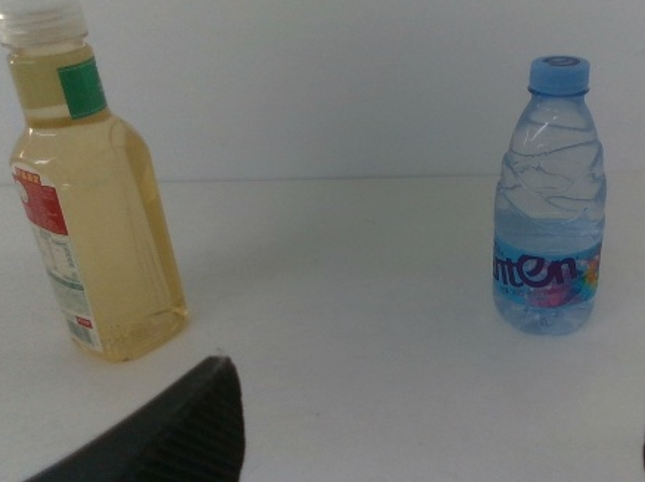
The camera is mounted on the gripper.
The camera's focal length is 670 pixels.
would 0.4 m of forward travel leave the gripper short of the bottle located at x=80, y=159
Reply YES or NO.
NO
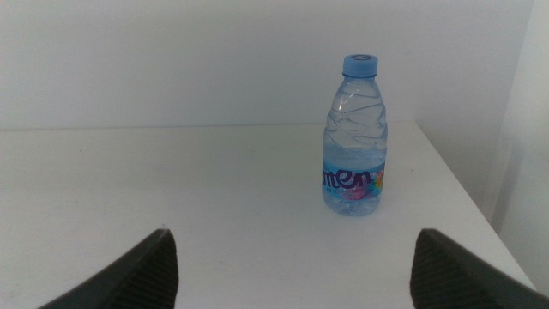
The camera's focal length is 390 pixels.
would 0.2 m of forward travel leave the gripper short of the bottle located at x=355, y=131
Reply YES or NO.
YES
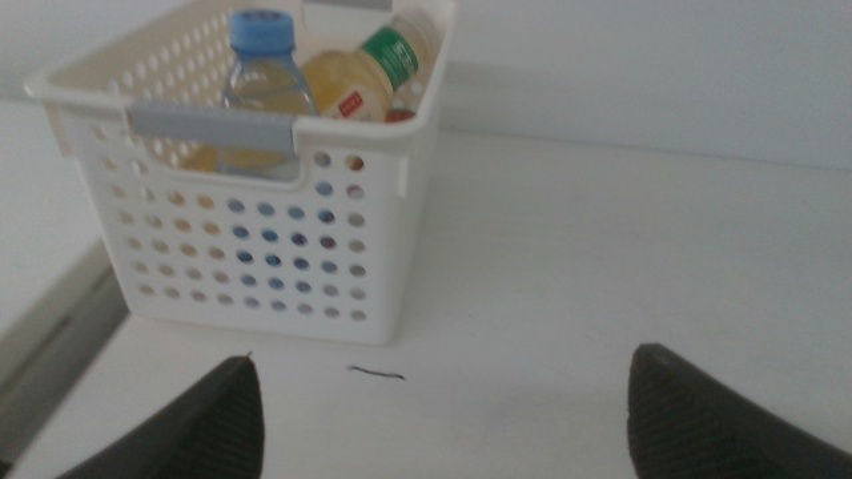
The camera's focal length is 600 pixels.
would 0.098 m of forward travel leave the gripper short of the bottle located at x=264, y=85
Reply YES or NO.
YES
